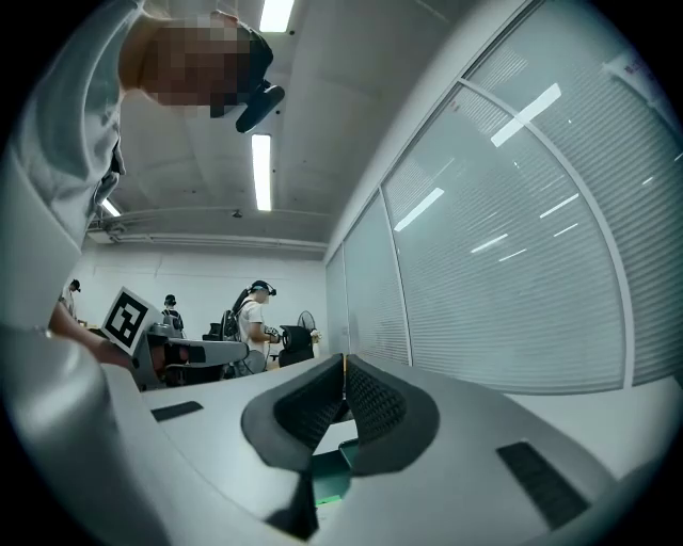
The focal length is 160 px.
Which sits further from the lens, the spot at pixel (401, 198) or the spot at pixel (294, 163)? I think the spot at pixel (294, 163).
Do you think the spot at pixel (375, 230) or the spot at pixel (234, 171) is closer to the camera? The spot at pixel (375, 230) is the nearer one.
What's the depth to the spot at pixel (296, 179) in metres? Somewhere near 2.84 meters.
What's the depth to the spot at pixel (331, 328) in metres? Roughly 2.99 meters.
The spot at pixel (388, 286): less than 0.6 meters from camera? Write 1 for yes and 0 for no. 0
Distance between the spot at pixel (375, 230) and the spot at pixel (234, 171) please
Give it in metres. Somewhere around 3.05 meters.
